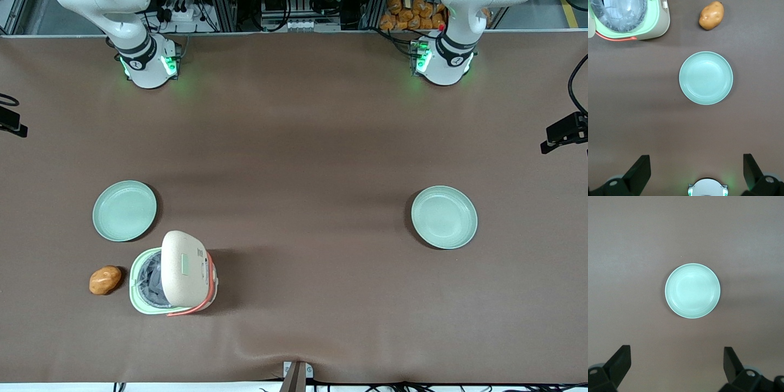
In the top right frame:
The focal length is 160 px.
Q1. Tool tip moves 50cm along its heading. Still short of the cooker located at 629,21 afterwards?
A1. Nope

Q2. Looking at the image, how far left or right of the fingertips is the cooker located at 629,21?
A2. Left: 0.190m

